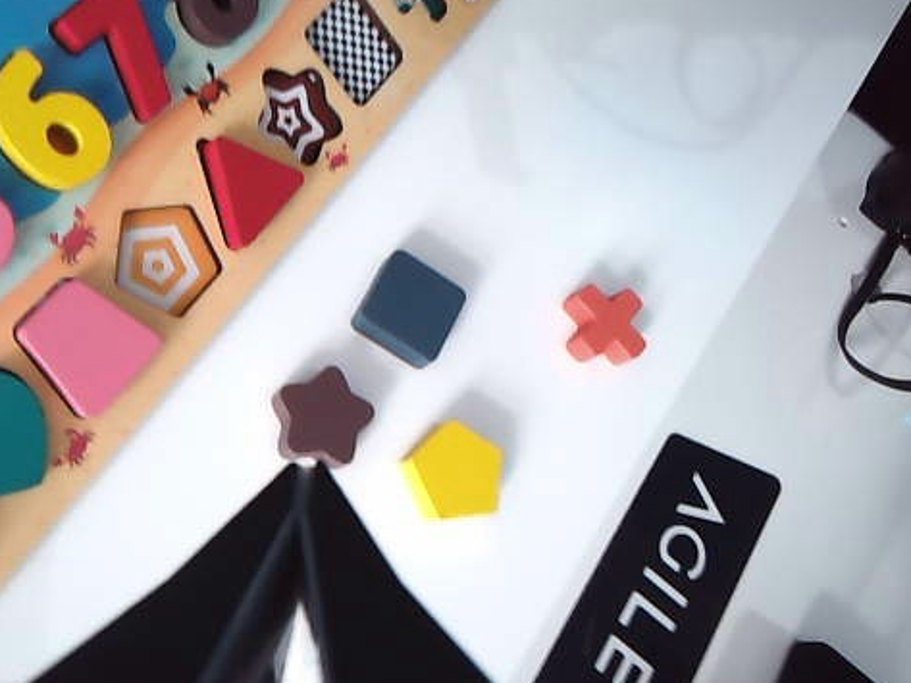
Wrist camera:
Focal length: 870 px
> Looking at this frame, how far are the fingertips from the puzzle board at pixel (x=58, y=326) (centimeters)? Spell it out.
Fourteen centimetres.
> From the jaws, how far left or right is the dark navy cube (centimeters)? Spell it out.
Right: two centimetres.
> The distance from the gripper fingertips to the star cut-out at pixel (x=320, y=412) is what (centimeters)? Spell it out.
Fifteen centimetres.
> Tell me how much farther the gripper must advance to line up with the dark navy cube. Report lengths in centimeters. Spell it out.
Seventeen centimetres.
